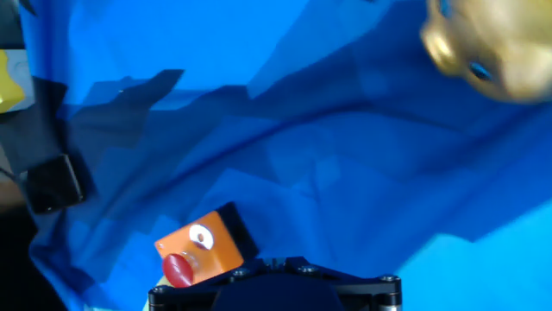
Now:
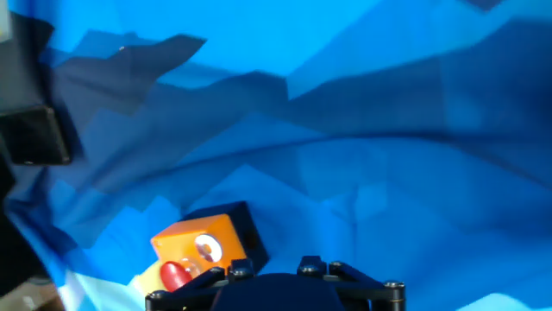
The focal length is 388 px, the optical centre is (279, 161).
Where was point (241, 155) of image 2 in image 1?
[228, 164]
